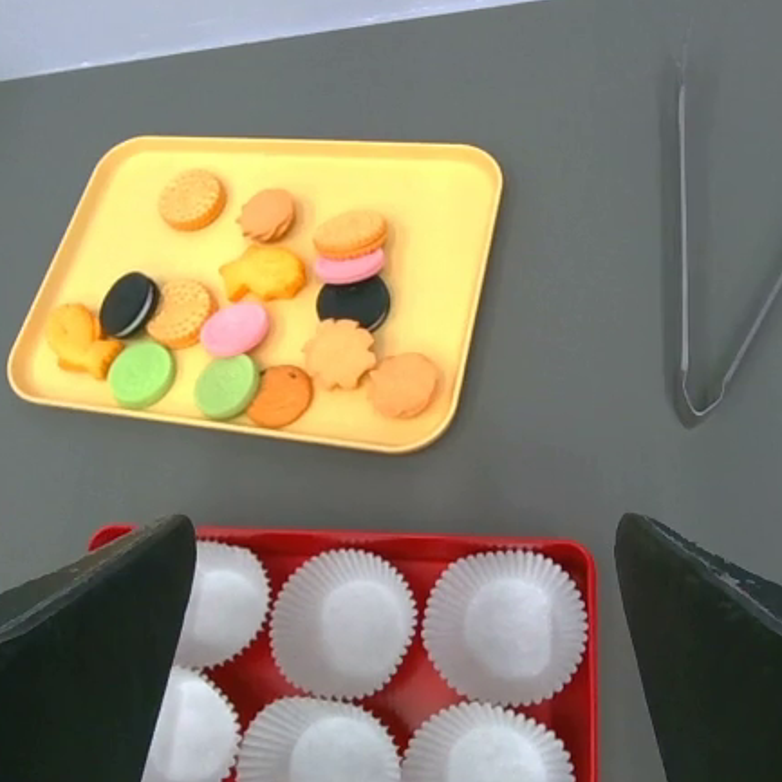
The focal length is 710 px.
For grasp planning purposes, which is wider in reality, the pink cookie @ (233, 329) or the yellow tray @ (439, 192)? yellow tray
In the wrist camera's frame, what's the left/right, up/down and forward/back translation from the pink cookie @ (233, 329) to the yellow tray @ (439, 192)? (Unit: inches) 5.1 to the right / 3.8 up / 1.1 forward
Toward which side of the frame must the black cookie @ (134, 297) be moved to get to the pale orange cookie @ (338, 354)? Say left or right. right
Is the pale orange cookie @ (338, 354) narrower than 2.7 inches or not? yes
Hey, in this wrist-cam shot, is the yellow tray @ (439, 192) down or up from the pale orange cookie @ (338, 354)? up
